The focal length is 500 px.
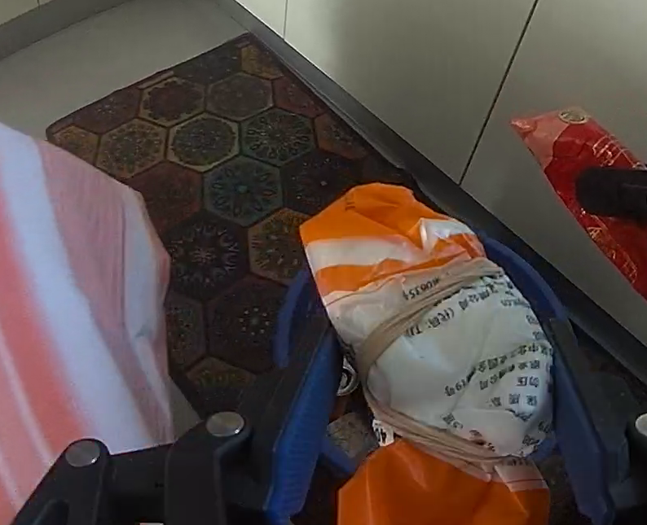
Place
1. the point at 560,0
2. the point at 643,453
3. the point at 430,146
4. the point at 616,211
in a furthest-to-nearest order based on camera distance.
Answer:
the point at 430,146
the point at 560,0
the point at 616,211
the point at 643,453

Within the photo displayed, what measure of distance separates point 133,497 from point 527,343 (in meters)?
0.088

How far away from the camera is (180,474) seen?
74 mm

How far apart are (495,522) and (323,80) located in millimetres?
814

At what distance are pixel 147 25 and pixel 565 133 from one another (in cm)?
104.5

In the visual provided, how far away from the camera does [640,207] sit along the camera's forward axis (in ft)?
0.454

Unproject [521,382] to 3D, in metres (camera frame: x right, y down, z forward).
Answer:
(0.042, 0.028, 0.102)

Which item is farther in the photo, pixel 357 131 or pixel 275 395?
pixel 357 131

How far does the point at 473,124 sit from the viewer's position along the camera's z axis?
1.899 feet

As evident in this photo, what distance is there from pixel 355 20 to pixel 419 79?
0.440 feet

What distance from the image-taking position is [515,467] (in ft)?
0.340

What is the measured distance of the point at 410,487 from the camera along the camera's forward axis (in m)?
0.106

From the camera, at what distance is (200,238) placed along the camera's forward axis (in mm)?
711

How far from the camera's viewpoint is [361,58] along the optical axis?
0.679 meters

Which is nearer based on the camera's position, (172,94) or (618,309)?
(618,309)

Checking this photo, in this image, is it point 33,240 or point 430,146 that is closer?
point 33,240

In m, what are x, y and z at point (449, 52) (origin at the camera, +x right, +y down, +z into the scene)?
(0.144, -0.249, 0.541)

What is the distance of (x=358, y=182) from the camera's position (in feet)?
2.580

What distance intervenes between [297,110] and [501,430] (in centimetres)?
82.5

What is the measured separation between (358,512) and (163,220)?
26.58 inches

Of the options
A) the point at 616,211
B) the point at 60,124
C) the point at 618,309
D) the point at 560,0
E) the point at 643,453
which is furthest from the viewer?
the point at 60,124

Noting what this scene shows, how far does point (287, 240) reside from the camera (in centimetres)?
72.1

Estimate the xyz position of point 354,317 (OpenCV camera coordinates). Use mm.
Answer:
(7, 13, 118)
